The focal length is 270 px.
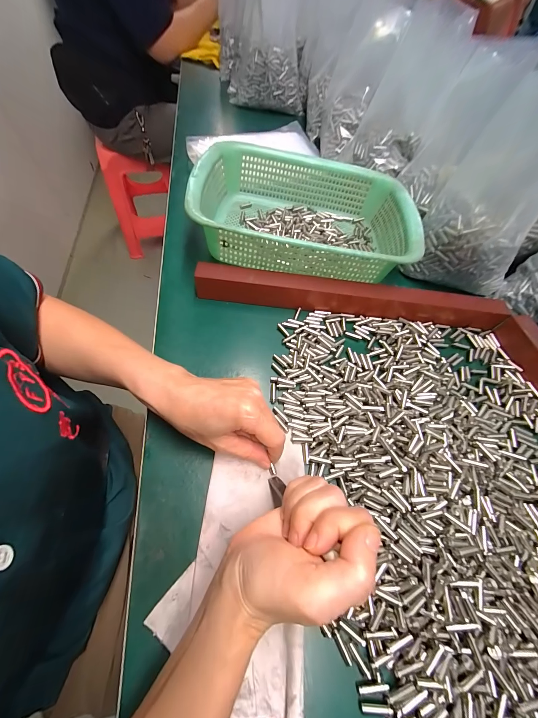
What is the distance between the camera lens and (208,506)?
0.232m

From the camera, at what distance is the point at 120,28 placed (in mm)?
722

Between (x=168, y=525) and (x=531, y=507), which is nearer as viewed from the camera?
(x=168, y=525)

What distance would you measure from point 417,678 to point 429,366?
0.869 ft

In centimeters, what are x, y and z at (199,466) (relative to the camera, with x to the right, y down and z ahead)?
(-6.4, 9.9, 25.1)

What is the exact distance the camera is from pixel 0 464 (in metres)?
0.135

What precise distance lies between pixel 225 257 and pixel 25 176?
4.897 ft

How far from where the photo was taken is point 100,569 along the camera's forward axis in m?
0.297

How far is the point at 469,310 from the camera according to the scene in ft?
1.149

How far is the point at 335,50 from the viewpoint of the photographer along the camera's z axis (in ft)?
1.847

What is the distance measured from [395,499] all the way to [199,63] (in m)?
1.149

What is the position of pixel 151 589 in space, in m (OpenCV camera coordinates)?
(-0.087, 0.171, 0.203)

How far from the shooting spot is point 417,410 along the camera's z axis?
0.928 ft

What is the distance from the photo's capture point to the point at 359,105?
524 millimetres

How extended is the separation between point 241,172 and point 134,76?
0.787m

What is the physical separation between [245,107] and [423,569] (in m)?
0.920

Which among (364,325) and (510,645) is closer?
(510,645)

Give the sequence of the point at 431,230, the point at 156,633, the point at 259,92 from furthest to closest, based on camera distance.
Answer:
the point at 259,92
the point at 431,230
the point at 156,633

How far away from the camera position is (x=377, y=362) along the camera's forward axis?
1.074ft

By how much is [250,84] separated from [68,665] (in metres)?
1.017

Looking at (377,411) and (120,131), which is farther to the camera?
(120,131)

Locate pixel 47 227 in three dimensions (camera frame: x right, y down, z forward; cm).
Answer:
(-112.6, -66.8, 138.0)

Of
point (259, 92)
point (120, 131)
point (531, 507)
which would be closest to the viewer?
point (531, 507)
